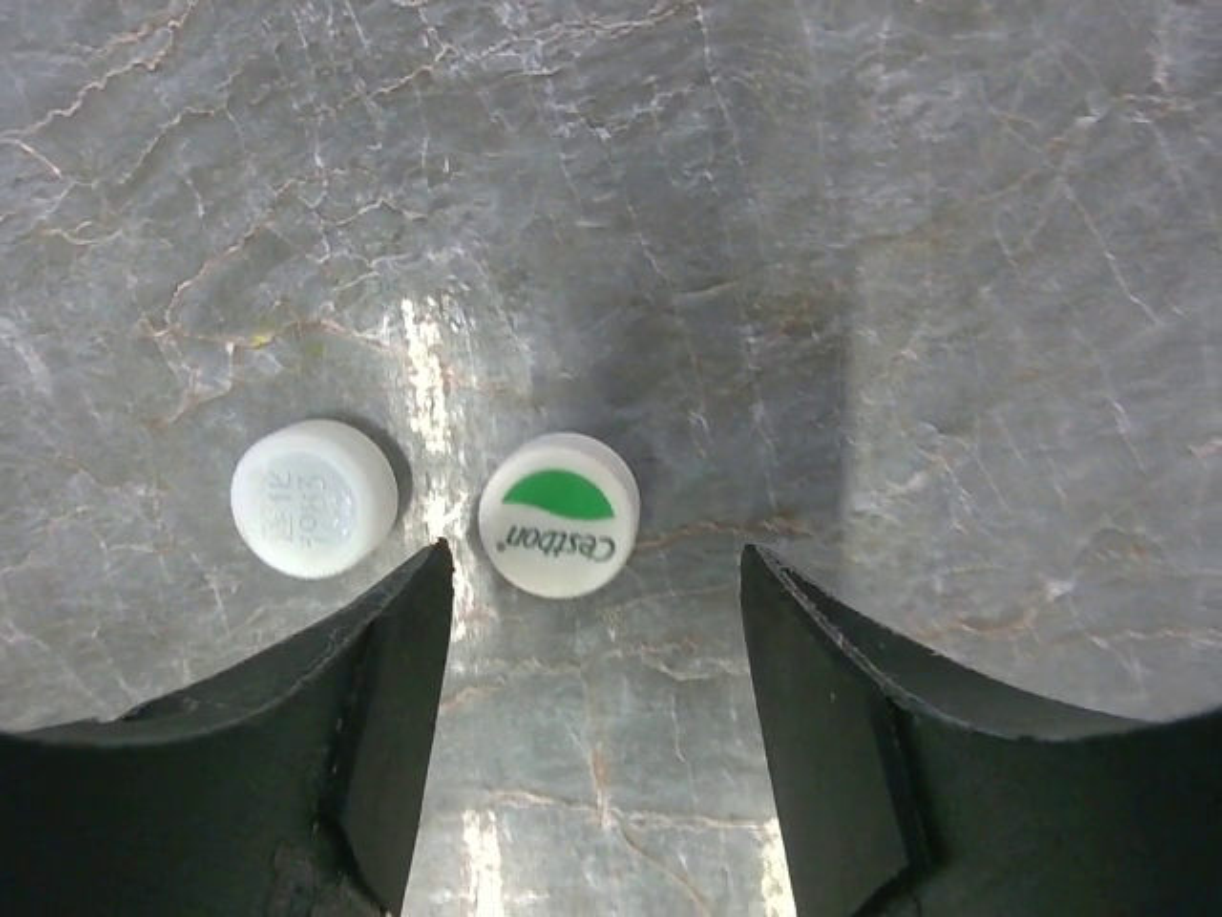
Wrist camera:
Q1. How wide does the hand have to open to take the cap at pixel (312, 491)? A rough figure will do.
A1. 3cm

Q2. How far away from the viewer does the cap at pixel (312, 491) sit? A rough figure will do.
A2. 15cm

